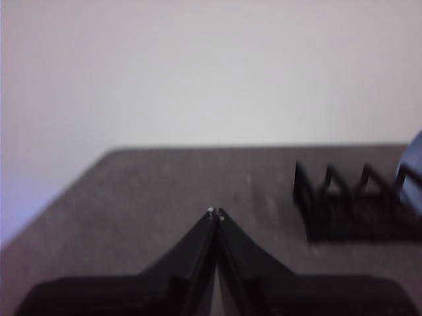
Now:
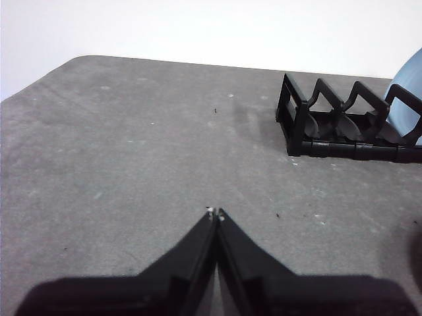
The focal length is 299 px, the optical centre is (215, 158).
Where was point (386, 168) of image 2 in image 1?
[406, 251]
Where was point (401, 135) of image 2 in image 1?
[419, 214]
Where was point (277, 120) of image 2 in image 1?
[294, 204]
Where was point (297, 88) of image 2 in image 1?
[308, 175]
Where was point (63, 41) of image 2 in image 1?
[98, 139]
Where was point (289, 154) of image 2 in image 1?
[309, 240]
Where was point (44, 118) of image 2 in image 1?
[83, 220]
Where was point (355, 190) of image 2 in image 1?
hidden
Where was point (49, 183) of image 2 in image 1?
hidden
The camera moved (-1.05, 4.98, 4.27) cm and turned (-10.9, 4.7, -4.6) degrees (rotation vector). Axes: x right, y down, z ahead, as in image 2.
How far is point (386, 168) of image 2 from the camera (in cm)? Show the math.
Same point in image 1: (406, 251)
Lens distortion: small
With the camera's turn undone = (406, 251) rotated by (10.9, -4.7, 4.6) degrees = (361, 201)
Parallax in y = 201 − 168 = 33 px
Pixels from centre = 201 − 158 = 43 px
Depth = (focal length × move down − pixels from centre × move ahead) ÷ parallax = (299 × 4.98 − 43 × 4.27) ÷ 33 = (1489.02 − 183.61) ÷ 33 = 1305.41 ÷ 33 = 39.6 cm
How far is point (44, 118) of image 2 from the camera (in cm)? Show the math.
Same point in image 1: (83, 220)
Lens distortion: small
With the camera's turn undone = (83, 220) rotated by (10.9, -4.7, 4.6) degrees = (53, 152)
Parallax in y = 152 − 118 = 34 px
Pixels from centre = 152 − 158 = -6 px
Depth = (focal length × move down − pixels from centre × move ahead) ÷ parallax = (299 × 4.98 − (-6) × 4.27) ÷ 34 = (1489.02 − (-25.62)) ÷ 34 = 1514.64 ÷ 34 = 44.5 cm
